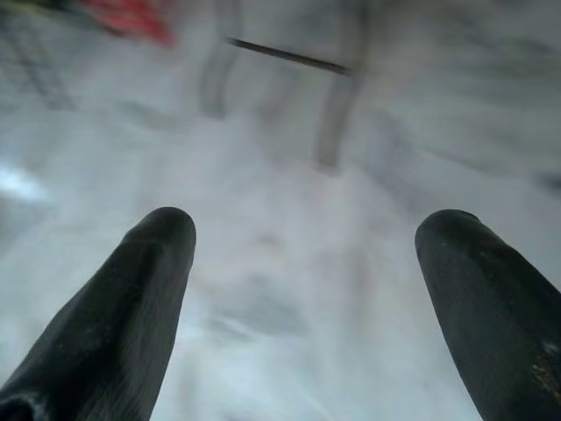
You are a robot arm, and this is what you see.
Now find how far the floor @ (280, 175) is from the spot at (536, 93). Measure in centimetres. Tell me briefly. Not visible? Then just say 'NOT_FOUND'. Roughly 59.4 cm in a straight line.
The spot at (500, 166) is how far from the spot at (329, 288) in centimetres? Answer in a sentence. It's about 45.4 cm.
